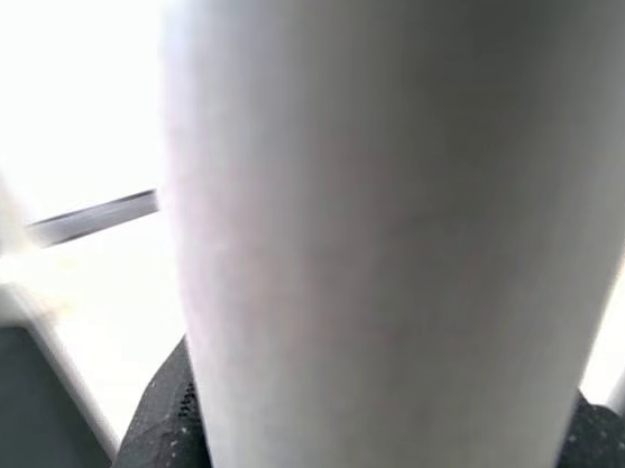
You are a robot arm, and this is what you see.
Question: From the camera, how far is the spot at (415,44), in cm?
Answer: 3.8

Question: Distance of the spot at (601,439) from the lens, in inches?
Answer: 2.6

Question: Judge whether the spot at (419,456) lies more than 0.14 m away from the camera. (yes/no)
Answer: No

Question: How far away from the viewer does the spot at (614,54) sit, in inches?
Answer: 1.6

